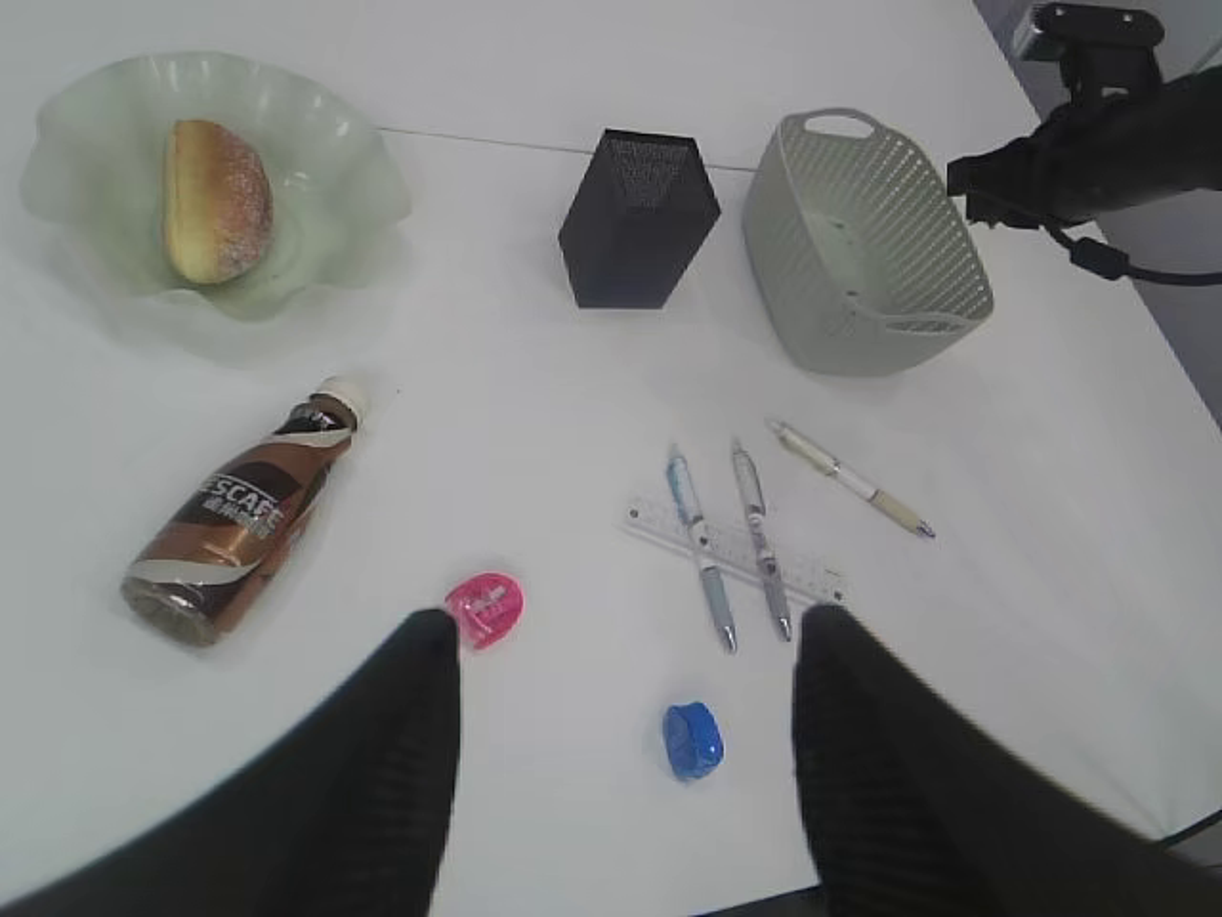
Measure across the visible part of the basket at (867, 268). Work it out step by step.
Physical size ≈ 22.5 cm
Edge pixels: (796, 115), (910, 365)
Size in the image = √((910 - 796)² + (365 - 115)²) = 275 px
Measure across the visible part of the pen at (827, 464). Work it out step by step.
Physical size ≈ 14.5 cm
Edge pixels: (768, 424), (932, 536)
Size in the image = √((932 - 768)² + (536 - 424)²) = 199 px
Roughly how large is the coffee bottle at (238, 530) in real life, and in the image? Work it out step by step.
Physical size ≈ 16.5 cm
Edge pixels: (158, 625), (358, 389)
Size in the image = √((358 - 158)² + (625 - 389)²) = 309 px
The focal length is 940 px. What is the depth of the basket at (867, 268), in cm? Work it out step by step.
Distance from the camera = focal length × physical size / size in the image = 940 × 22.5 / 275 = 76.9 cm
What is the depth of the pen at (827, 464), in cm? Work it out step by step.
Distance from the camera = focal length × physical size / size in the image = 940 × 14.5 / 199 = 68.5 cm
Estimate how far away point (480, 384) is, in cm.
63.0
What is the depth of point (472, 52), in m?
0.802
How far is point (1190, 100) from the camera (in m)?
0.438
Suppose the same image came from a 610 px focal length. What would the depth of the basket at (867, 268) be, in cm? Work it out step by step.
Distance from the camera = focal length × physical size / size in the image = 610 × 22.5 / 275 = 49.9 cm
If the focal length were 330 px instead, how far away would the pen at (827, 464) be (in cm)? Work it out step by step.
Distance from the camera = focal length × physical size / size in the image = 330 × 14.5 / 199 = 24.0 cm
